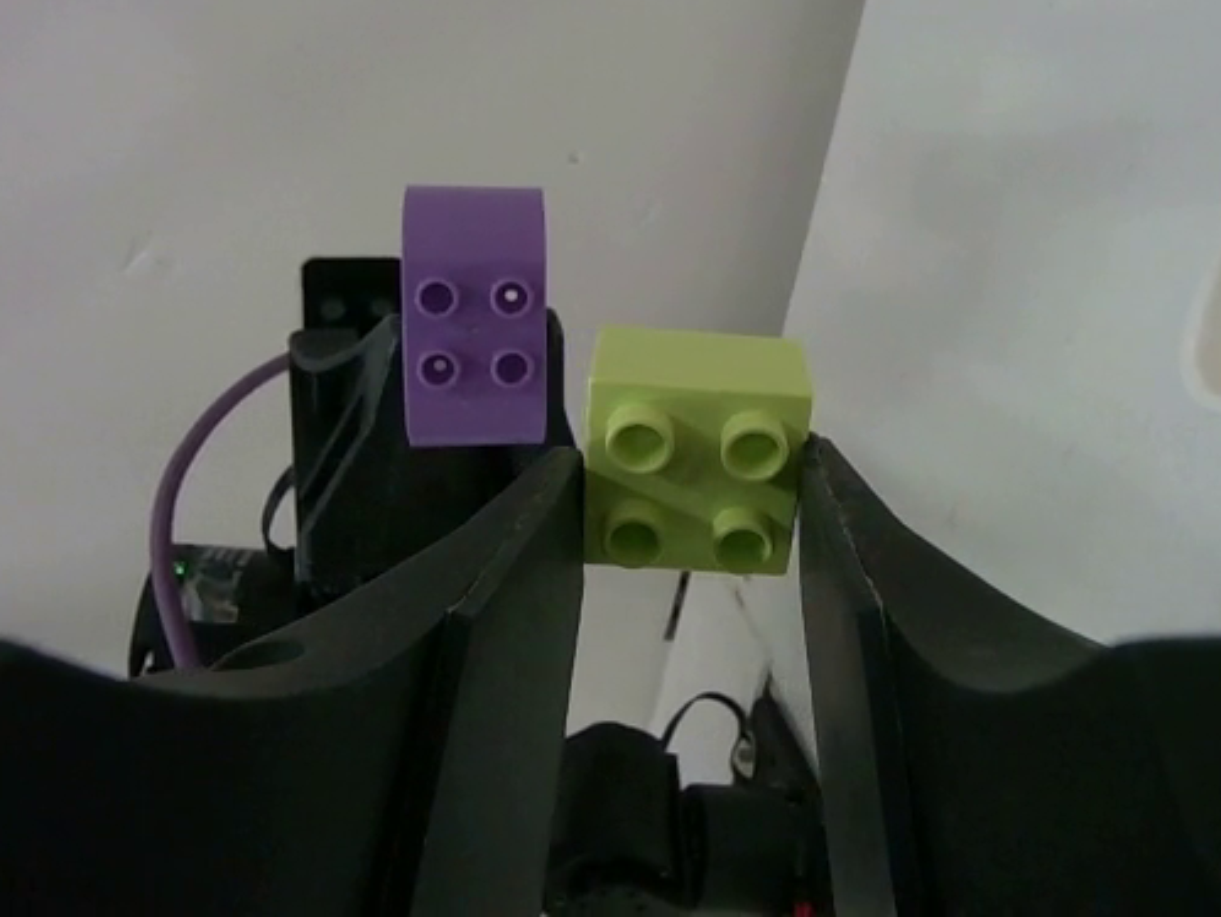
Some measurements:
1. the move from the yellow-green brick @ (699, 415) to the small purple brick @ (474, 243) in camera left/right, up/down, forward/back?
[1] 5.4 cm left, 3.2 cm up, 8.7 cm forward
[2] 5.4 cm right, 3.2 cm down, 8.7 cm forward
[3] 5.4 cm right, 3.2 cm up, 8.7 cm forward
[4] 5.4 cm left, 3.2 cm down, 8.7 cm forward
[1]
2. Is a finger opening of 1 cm wide enough for the yellow-green brick @ (699, 415)?
[1] Yes
[2] No
[2]
3. Please say whether the small purple brick @ (474, 243) is narrow enough for gripper fingers that open to 5 cm.
[1] No
[2] Yes
[2]
